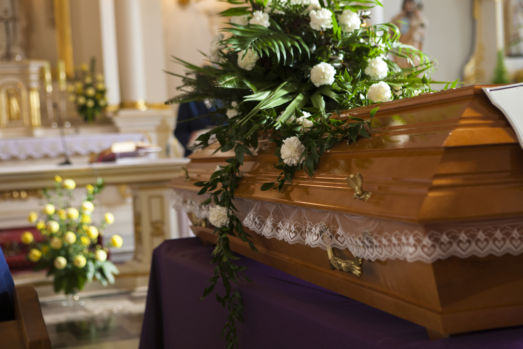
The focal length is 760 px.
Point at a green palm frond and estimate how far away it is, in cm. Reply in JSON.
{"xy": [265, 42], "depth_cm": 239.1}
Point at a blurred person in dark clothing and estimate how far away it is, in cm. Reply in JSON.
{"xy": [193, 125], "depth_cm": 450.8}
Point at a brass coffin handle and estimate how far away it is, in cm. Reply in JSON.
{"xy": [339, 260], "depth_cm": 212.0}
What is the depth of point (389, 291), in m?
2.06
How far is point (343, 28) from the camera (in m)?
2.48
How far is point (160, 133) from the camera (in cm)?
668.1
